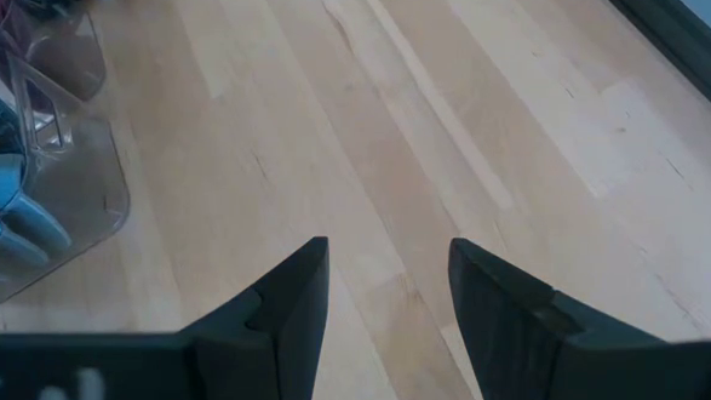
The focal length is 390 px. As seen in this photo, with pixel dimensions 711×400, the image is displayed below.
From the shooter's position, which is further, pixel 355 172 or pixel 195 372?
pixel 355 172

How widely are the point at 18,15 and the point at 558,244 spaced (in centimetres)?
49.3

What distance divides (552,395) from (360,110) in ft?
0.989

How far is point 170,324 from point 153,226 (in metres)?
0.094

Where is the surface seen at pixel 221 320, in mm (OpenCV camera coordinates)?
(-22, 19, 63)

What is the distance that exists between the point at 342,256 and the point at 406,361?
9.1cm

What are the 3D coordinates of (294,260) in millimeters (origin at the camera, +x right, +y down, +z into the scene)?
(-14, 14, 90)

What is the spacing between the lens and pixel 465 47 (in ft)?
1.088

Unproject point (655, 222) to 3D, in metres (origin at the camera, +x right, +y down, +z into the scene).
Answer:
(0.200, 0.015, 0.261)

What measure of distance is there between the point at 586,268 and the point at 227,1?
1.389 ft

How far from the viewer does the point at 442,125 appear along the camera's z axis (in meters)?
0.319

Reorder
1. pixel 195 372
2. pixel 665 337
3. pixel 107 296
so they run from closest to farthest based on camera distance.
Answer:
pixel 195 372 → pixel 665 337 → pixel 107 296

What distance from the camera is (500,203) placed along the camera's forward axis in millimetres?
291

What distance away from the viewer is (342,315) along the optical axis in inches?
11.80

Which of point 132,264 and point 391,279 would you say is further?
point 132,264

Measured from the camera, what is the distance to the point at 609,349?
2.14 inches

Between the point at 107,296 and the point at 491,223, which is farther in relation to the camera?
the point at 107,296

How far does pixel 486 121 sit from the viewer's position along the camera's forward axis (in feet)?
1.017

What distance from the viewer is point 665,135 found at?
0.273 metres

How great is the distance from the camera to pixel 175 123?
15.57 inches

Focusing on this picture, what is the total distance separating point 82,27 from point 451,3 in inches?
17.25

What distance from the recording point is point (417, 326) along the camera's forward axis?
0.283 metres

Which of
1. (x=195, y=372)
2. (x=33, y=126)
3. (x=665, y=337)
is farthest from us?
(x=33, y=126)
